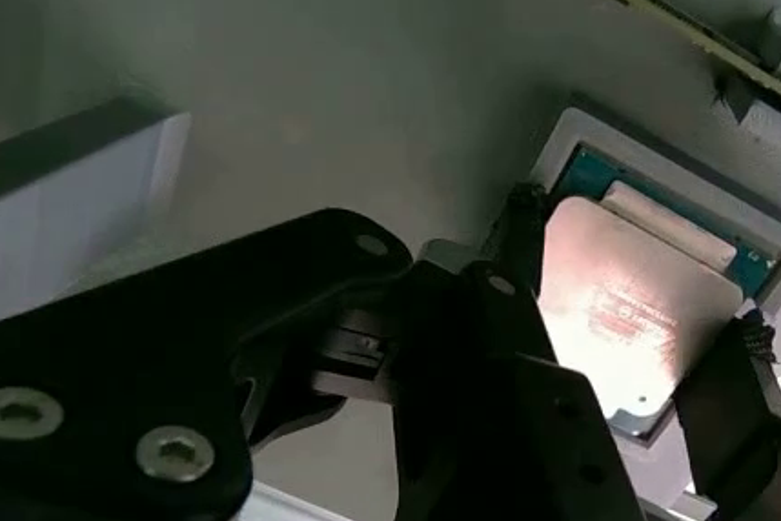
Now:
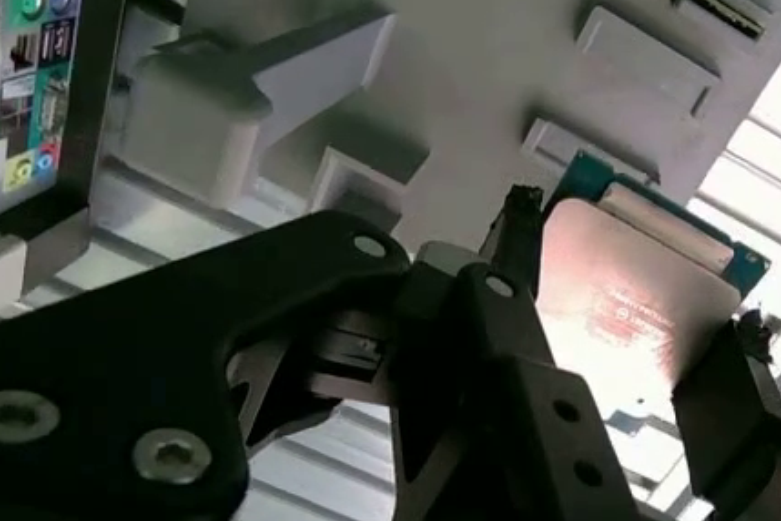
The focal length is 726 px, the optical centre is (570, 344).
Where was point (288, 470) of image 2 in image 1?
out of view
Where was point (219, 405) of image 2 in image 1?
on the gripper
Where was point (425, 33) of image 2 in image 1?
[246, 153]
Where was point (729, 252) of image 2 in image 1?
moved
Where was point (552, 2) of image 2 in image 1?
[482, 96]
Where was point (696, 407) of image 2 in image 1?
on the gripper
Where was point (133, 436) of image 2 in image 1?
on the gripper
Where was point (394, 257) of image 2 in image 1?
on the gripper
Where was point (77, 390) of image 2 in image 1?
on the gripper
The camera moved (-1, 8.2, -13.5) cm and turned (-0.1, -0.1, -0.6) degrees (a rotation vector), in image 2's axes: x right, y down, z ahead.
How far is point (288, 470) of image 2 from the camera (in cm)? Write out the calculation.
Match in image 1: out of view, so can't triangulate
Depth by eye ≈ 42.2 cm
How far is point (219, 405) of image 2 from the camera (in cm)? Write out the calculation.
Match in image 1: it moves with the camera, so can't triangulate
Depth by eye ≈ 7.1 cm
